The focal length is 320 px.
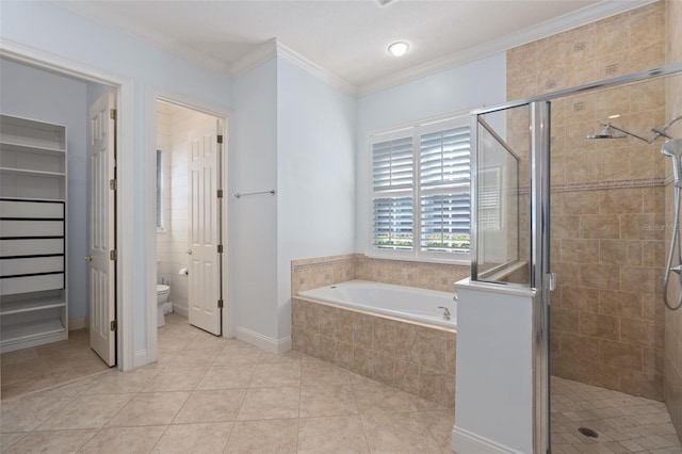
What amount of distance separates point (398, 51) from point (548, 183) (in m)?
1.99

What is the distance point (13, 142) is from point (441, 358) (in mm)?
4144

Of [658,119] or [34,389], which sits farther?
[34,389]

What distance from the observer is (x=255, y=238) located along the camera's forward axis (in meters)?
3.07

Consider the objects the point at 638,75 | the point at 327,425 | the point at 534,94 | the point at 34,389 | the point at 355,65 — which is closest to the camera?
the point at 638,75

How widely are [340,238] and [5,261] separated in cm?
304

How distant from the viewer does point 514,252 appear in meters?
1.68

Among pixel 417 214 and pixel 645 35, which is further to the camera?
pixel 417 214

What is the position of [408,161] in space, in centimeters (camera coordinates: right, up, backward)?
(72, 70, -339)

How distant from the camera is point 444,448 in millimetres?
1661

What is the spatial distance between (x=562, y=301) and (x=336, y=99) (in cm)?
287

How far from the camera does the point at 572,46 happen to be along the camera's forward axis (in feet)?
8.08

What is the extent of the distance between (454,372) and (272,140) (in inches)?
92.8

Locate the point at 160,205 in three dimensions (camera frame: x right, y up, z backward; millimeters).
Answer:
(-2463, 298, -4352)

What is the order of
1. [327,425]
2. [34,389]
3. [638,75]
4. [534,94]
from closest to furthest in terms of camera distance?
1. [638,75]
2. [327,425]
3. [34,389]
4. [534,94]

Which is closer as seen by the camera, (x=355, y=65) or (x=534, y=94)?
(x=534, y=94)

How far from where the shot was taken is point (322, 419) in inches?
75.5

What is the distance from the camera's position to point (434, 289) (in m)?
3.16

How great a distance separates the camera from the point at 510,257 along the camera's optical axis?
1.69 meters

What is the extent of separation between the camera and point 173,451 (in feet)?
5.36

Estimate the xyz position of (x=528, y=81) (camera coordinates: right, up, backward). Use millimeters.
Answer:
(1554, 1209, -2652)

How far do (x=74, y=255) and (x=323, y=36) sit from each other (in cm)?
346

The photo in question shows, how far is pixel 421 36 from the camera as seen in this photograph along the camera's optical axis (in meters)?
2.70
